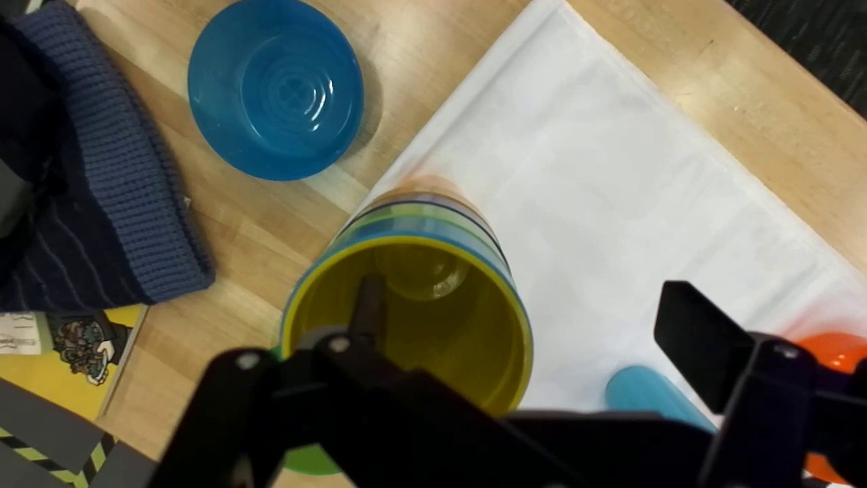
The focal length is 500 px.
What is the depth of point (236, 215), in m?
0.41
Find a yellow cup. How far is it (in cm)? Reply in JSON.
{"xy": [441, 346], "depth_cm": 26.0}
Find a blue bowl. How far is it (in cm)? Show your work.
Pixel: (275, 88)
Endpoints: (187, 90), (363, 90)
Size in the image = 363 - 187 = 176 px
Real size ≈ 12.2 cm
Distance = focal length × real size / size in the image = 500 × 12.2 / 176 = 34.7 cm
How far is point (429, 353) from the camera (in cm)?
25.7
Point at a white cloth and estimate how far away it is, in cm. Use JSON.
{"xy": [596, 176], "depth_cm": 38.7}
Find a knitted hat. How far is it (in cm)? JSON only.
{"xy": [135, 169], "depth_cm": 37.0}
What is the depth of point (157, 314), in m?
0.44
